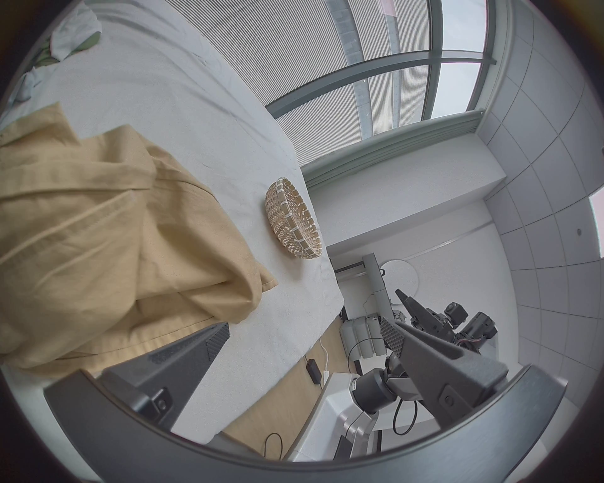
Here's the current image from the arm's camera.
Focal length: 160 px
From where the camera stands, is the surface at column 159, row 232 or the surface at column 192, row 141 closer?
The surface at column 159, row 232

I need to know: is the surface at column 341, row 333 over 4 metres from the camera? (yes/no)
No

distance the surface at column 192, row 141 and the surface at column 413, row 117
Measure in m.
About 2.15 metres

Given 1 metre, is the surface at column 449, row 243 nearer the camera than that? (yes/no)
No

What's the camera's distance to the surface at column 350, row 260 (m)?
About 2.48 metres

